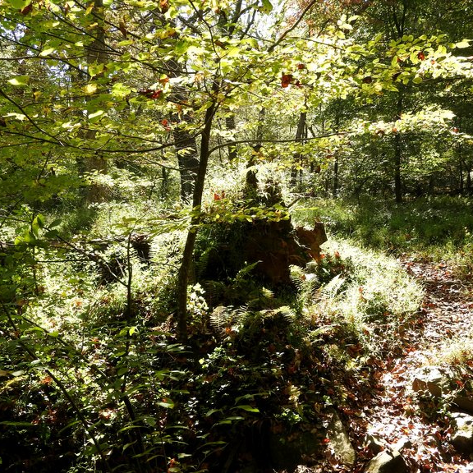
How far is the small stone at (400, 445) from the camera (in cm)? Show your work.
Edges: (392, 450), (409, 439)
Physical size ≈ 25.3 cm
Size in pixels = √((409 - 392)² + (450 - 439)²) = 20 px
Focal length ≈ 330 px
Depth = focal length × physical size / size in pixels = 330 × 25.3 / 20 = 417.4 cm
